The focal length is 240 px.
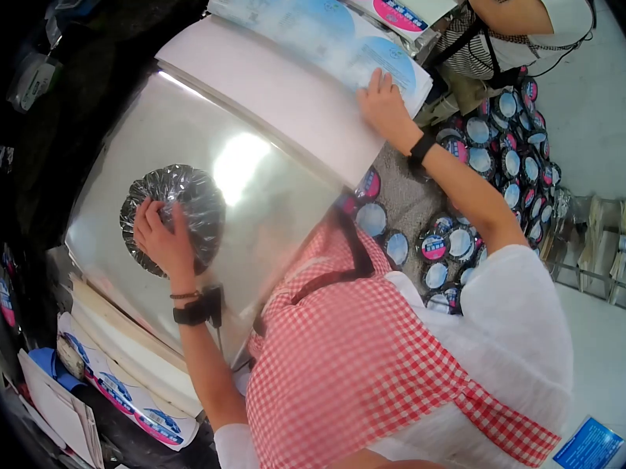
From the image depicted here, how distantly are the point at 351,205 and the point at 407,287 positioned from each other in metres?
0.720

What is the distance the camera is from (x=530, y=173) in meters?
1.032

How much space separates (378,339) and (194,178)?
342 millimetres

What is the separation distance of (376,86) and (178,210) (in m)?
0.386

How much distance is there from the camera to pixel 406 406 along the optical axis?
0.136 m

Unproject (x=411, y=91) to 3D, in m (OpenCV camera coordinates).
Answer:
(0.185, -0.280, 0.379)

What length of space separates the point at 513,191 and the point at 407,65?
4.060ft

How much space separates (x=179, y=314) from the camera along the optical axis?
12.55 inches

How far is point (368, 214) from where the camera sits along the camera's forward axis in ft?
3.588

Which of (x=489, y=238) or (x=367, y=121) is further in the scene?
(x=367, y=121)

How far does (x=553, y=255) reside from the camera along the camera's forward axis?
54.85 inches

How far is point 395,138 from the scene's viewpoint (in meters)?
0.348

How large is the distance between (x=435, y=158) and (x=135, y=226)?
0.470 m

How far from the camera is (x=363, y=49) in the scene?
0.341 metres

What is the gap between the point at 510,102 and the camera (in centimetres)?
87.9

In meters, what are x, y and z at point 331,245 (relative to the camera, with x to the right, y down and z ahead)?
(0.031, 0.018, 0.413)

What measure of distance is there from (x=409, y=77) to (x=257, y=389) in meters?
0.559

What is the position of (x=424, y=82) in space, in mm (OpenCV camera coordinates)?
(220, -314, 381)

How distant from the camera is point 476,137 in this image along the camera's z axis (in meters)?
1.001
